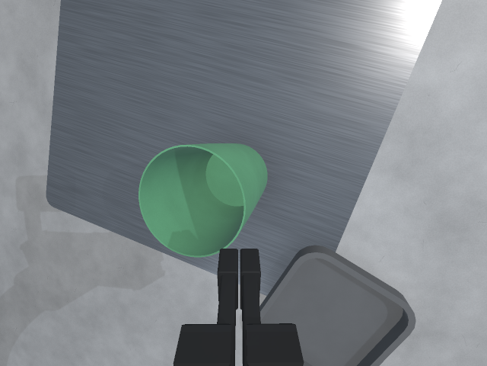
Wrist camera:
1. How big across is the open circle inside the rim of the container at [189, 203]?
Around 6.6cm.
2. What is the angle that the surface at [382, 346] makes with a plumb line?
Around 1 deg.
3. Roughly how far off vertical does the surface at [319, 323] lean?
Around 90 deg.
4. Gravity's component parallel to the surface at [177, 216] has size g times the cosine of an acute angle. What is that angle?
Around 1 deg.
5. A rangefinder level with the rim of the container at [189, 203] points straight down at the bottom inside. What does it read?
Around 10.1cm.
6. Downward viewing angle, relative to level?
Around 73 deg.
